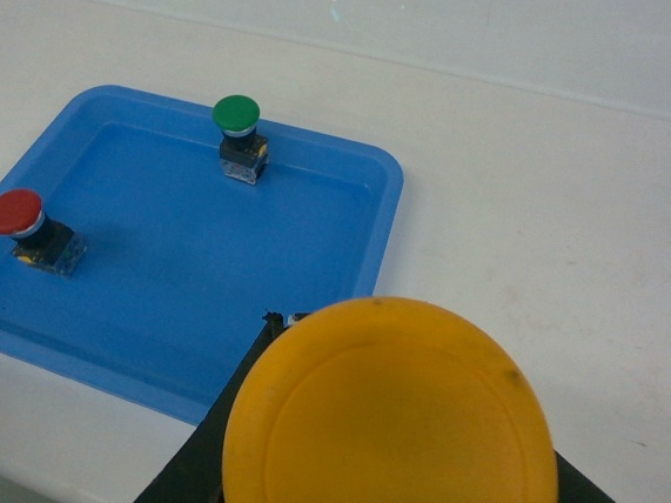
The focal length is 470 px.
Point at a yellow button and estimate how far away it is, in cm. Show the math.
Location: (390, 408)
Edges: (235, 400), (537, 400)
Span in the image = 537 - 235 = 302 px
Actual span ~ 4.3 cm
Depth = focal length * actual span / span in the image = 470 * 4.3 / 302 = 6.7 cm
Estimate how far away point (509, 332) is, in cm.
35.9
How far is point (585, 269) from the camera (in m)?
0.386
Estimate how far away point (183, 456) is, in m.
0.069
